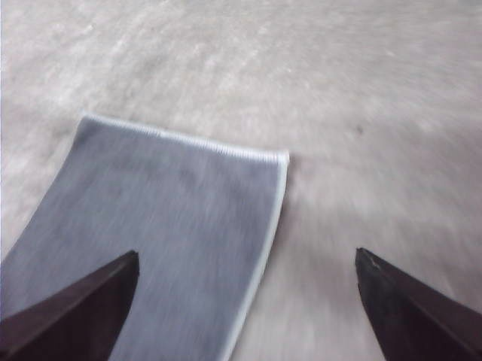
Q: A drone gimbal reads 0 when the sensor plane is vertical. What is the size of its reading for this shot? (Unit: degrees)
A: roughly 54 degrees
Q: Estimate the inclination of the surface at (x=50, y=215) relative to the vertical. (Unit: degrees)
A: roughly 90 degrees
